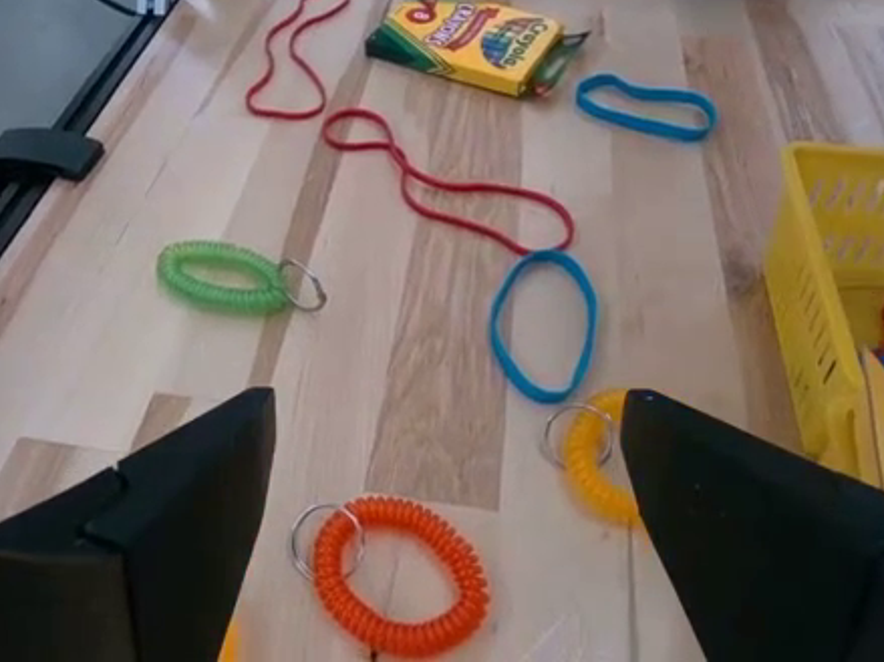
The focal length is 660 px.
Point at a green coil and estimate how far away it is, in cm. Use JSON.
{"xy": [250, 300], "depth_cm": 27.2}
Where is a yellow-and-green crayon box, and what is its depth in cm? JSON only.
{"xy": [496, 47], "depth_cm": 36.4}
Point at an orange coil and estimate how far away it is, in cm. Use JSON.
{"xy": [397, 632], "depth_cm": 19.3}
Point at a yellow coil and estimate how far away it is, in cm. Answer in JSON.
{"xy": [609, 500], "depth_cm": 21.5}
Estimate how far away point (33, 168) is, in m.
0.327
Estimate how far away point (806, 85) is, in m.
0.356
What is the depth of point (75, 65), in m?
1.899
